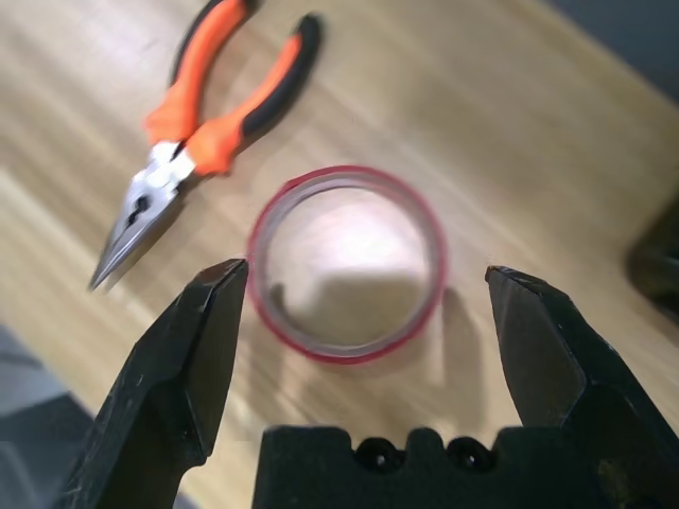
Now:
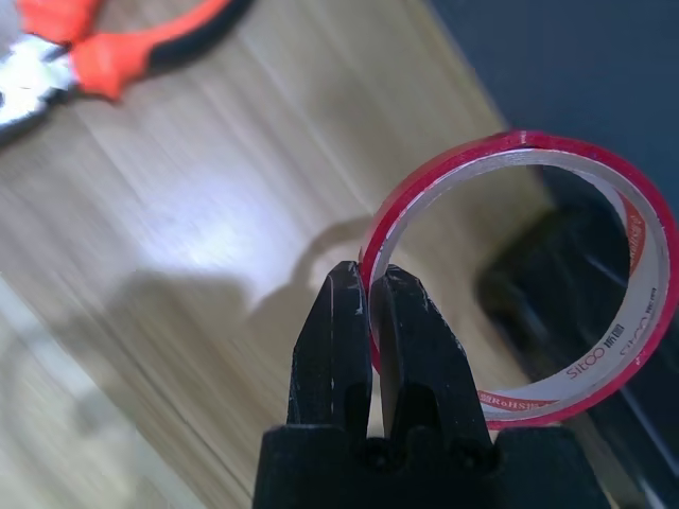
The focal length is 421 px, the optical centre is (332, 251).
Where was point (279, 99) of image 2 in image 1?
[364, 125]
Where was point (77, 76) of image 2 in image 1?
[194, 164]
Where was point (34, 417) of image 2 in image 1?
[218, 447]
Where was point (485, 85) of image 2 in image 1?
[595, 32]
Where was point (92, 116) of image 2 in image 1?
[212, 191]
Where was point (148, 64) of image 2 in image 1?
[242, 134]
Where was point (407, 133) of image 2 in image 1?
[507, 117]
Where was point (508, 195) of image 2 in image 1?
[654, 151]
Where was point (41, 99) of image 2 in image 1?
[174, 190]
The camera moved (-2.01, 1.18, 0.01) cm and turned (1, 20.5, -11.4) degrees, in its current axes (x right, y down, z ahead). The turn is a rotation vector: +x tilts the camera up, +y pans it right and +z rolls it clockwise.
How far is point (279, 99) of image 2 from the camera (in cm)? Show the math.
Match in image 1: (364, 125)
Lens distortion: small
Without the rotation = (364, 125) rotated by (-1, -20.5, 11.4) degrees = (236, 123)
Parallax in x = 236 - 279 = -43 px
Pixels from centre = 236 - 332 = -96 px
Depth = (focal length × move right - pixels from centre × move ahead) / parallax = (421 × (-2.01) - (-96) × 0.01) / (-43) = (-846.21 - (-0.96)) / (-43) = -845.25 / (-43) = 19.7 cm
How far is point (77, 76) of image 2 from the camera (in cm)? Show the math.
Match in image 1: (194, 164)
Lens distortion: small
Without the rotation = (194, 164) rotated by (-1, -20.5, 11.4) degrees = (24, 107)
Parallax in x = 24 - 77 = -53 px
Pixels from centre = 24 - 332 = -308 px
Depth = (focal length × move right - pixels from centre × move ahead) / parallax = (421 × (-2.01) - (-308) × 0.01) / (-53) = (-846.21 - (-3.08)) / (-53) = -843.13 / (-53) = 15.9 cm
